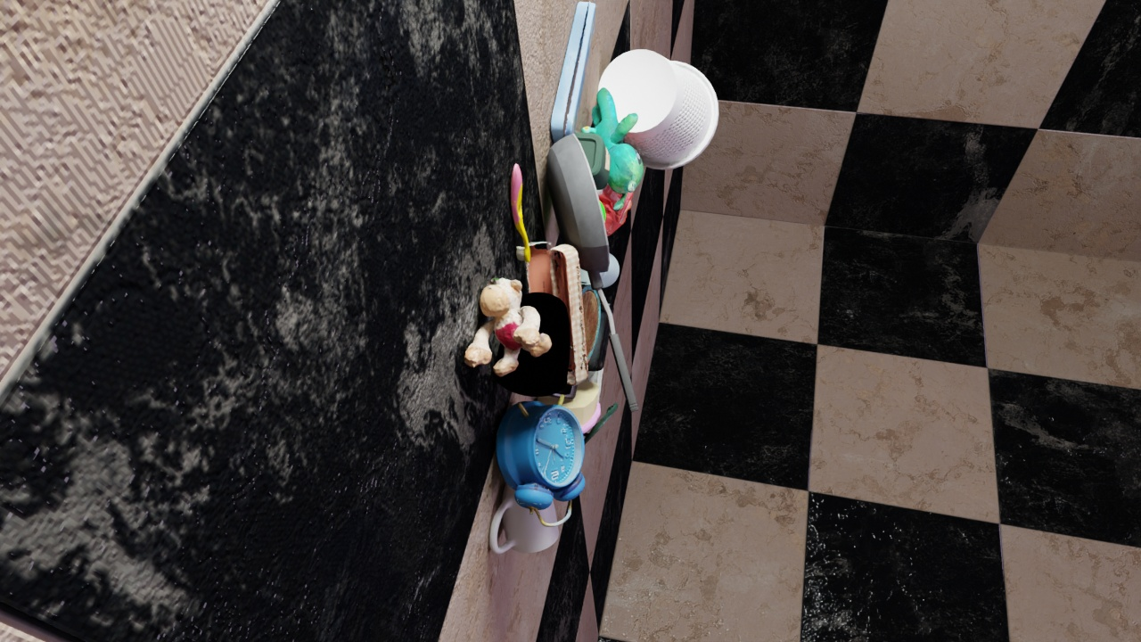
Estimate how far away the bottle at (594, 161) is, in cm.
117.1
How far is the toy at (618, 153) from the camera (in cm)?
124.2
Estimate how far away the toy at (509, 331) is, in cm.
84.2
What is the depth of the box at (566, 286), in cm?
102.3
